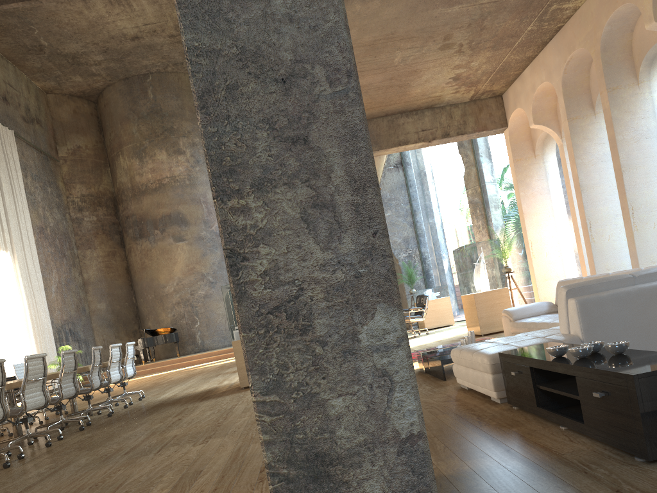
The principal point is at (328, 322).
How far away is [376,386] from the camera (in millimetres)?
1523

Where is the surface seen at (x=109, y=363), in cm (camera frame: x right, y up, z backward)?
(-339, -62, -873)

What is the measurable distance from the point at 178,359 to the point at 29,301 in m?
5.20

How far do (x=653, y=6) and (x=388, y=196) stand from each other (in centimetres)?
1034

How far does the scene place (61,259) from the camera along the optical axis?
815 inches

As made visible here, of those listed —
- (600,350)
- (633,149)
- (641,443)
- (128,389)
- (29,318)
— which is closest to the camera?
(641,443)

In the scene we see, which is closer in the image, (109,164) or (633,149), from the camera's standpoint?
(633,149)

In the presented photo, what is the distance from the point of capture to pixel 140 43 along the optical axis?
20054 millimetres

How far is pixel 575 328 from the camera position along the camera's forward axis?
400cm

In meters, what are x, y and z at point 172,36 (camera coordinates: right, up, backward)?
(-5.51, 10.13, -19.95)

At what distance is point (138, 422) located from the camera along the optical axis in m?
6.80

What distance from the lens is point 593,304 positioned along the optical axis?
3929mm

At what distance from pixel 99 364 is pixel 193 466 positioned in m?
5.13

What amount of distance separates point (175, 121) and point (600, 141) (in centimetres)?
1874

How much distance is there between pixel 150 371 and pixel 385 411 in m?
19.5

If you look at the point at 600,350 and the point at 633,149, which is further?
the point at 633,149

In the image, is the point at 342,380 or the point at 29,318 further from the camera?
the point at 29,318

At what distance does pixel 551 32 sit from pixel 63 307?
18.1m

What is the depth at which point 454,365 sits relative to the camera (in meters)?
4.86

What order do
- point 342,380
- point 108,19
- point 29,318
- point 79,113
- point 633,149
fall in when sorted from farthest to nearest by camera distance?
point 79,113 > point 108,19 > point 29,318 > point 633,149 > point 342,380

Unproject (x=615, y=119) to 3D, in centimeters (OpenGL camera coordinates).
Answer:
(331, 234, -650)

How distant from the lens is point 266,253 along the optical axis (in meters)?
1.51

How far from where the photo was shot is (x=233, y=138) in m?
1.50
